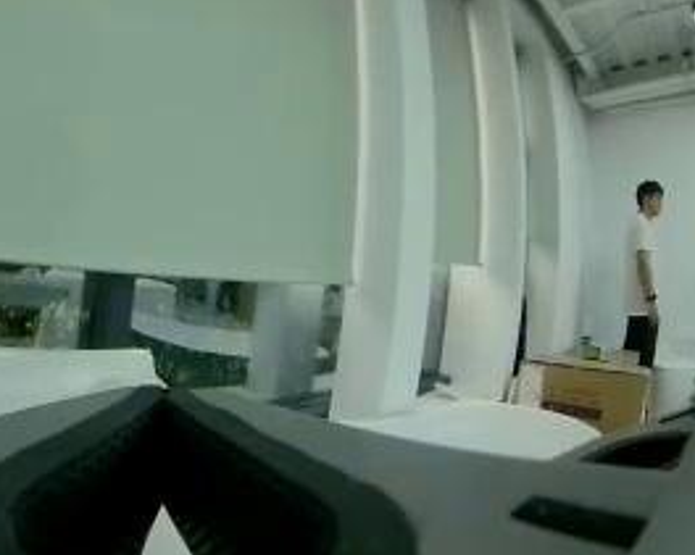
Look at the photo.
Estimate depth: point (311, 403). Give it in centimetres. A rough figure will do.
163 cm or so.
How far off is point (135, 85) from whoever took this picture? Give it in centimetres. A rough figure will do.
Maybe 73 cm.
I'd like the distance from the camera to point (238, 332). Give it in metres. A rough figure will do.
The camera is 1.76 m from point (238, 332).
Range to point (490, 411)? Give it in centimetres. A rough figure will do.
Looks like 155 cm.
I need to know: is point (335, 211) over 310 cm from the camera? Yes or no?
no
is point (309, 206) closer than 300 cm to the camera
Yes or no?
yes
